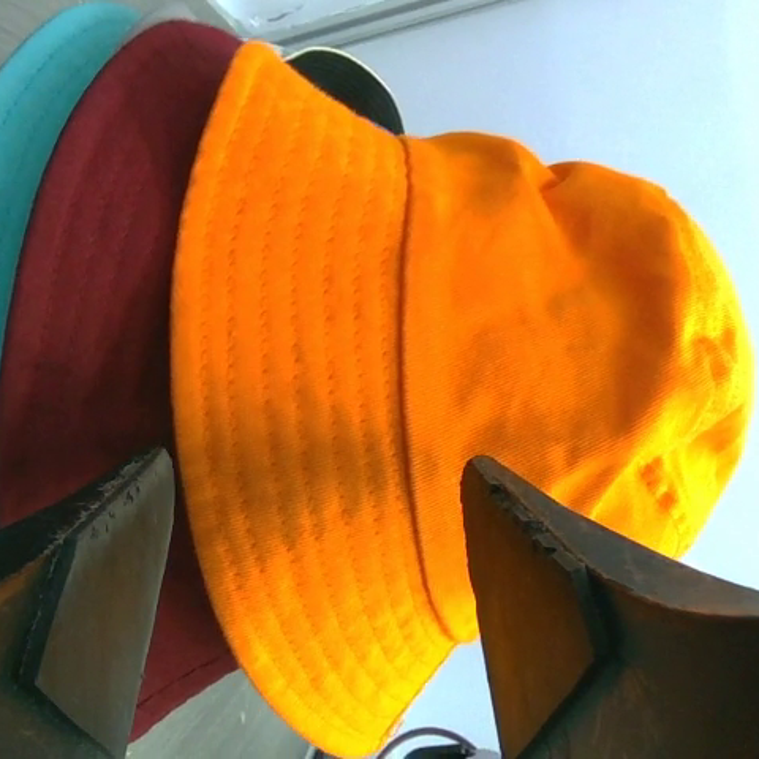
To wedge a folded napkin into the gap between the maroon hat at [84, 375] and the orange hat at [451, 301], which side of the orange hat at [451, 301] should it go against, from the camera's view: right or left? Left
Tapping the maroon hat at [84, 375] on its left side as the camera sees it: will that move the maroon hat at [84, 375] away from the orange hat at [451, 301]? No
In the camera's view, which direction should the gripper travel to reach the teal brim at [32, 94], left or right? Left
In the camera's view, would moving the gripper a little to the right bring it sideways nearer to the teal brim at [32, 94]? No
